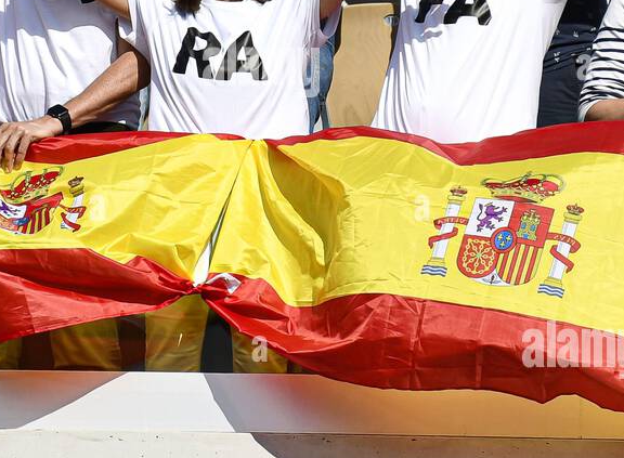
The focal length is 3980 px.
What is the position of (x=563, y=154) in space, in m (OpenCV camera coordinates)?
(0.80, -0.24, 12.69)

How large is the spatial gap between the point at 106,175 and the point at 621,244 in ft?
5.87

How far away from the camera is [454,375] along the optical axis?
40.0 feet

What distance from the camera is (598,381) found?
39.3 feet

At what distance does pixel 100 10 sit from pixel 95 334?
1791 mm

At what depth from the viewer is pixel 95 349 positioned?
12969 mm

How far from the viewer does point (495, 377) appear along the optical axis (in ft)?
39.9

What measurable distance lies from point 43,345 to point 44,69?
1.56 m

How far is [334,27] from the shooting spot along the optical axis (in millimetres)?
13925

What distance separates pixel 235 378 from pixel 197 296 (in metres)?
0.30

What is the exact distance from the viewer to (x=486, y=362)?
39.7 feet

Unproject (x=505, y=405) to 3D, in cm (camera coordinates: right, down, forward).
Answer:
(62, 57, 1287)

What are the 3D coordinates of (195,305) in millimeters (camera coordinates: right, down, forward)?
(-377, 249, 12899)

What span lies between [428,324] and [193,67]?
6.28ft

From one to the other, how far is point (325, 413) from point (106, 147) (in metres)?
1.17

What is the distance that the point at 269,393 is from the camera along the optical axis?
1290cm

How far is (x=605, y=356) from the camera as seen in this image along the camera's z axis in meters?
12.0

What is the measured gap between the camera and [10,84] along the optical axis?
14.3 meters
